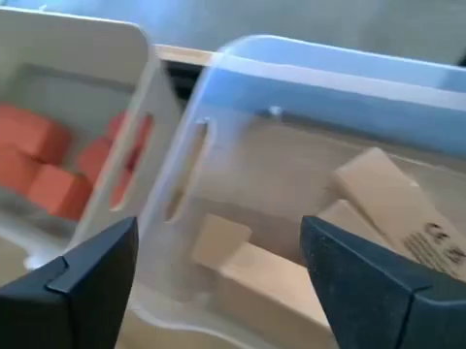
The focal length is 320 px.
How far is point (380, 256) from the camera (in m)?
0.07
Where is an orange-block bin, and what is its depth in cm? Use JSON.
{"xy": [60, 192], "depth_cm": 21.9}
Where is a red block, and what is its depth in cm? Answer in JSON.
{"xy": [94, 154], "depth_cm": 23.3}
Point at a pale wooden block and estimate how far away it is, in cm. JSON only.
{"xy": [223, 236], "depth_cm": 21.7}
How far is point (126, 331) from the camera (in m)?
0.22
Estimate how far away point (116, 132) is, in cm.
21.7
